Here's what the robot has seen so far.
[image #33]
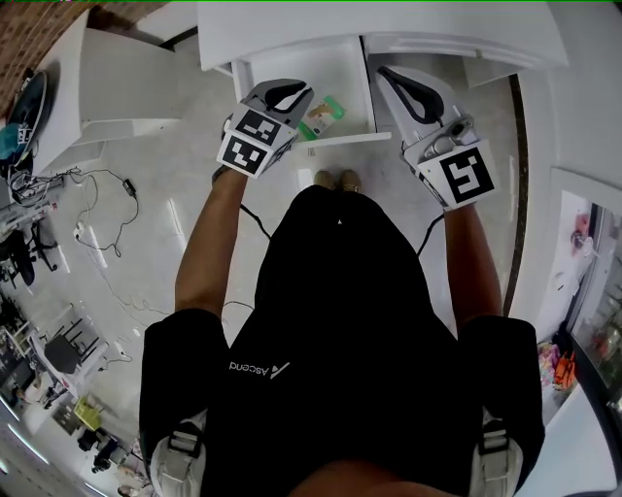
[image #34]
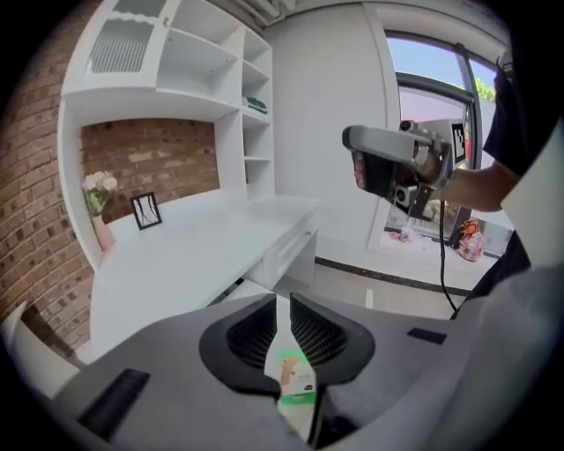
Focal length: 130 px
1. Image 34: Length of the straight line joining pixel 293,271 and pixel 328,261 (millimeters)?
372
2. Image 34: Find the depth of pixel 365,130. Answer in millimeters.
100
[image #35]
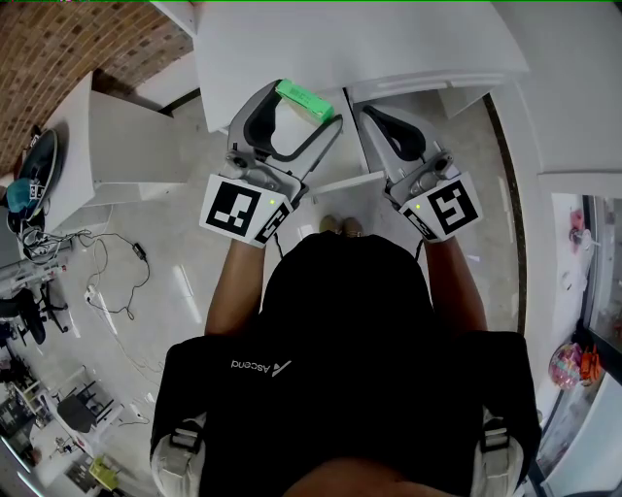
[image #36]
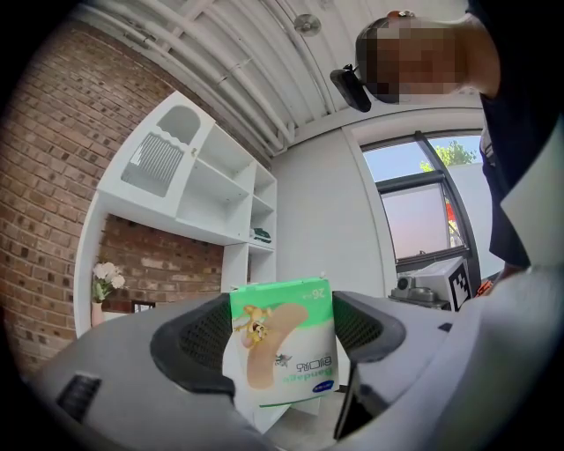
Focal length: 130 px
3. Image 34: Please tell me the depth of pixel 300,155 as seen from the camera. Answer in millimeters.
1016
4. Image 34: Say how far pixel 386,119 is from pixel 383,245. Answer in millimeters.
934
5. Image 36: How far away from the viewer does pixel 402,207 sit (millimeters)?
1146
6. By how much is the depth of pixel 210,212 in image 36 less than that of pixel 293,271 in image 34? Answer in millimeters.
185
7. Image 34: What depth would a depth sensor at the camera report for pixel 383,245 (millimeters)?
866
